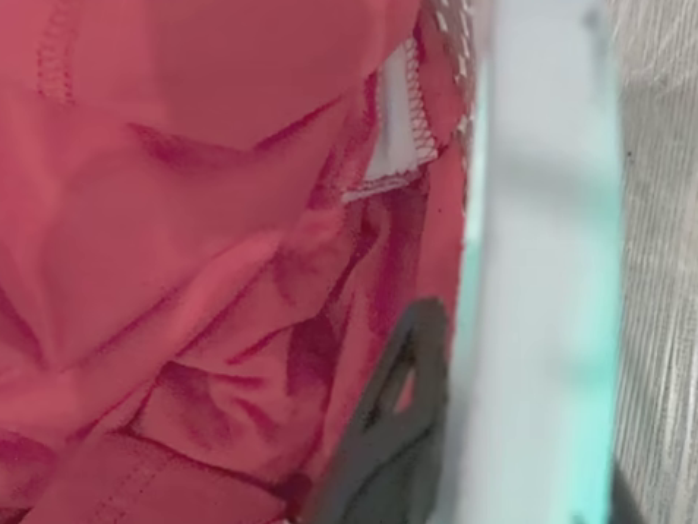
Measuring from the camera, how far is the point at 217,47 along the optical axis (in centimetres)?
12.1

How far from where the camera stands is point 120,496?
0.568ft

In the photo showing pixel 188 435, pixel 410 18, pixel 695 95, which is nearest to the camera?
pixel 410 18

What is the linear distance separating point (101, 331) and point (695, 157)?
7.51 inches

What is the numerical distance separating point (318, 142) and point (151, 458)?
0.278ft

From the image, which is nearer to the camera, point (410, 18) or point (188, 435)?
point (410, 18)

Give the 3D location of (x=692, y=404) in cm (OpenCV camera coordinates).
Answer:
(11.8, 5.0, 24.0)

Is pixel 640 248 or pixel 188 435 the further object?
pixel 640 248

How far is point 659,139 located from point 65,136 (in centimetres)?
18.6

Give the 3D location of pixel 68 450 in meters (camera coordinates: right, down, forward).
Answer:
(-0.064, 0.043, 0.182)

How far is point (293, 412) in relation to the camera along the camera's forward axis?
0.18 m

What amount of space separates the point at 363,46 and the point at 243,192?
39mm

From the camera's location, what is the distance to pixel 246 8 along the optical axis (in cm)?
11.6

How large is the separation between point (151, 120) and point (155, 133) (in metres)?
0.01

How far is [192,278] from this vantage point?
160mm

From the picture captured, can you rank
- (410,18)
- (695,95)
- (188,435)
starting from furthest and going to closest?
(695,95) > (188,435) > (410,18)

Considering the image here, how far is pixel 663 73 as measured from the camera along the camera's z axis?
234mm

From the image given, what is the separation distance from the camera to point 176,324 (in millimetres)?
165

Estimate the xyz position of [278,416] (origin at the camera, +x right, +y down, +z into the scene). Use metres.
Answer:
(-0.016, 0.036, 0.179)

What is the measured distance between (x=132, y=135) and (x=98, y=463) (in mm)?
78

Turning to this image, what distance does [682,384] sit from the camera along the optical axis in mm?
240

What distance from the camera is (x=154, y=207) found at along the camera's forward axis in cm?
14.6
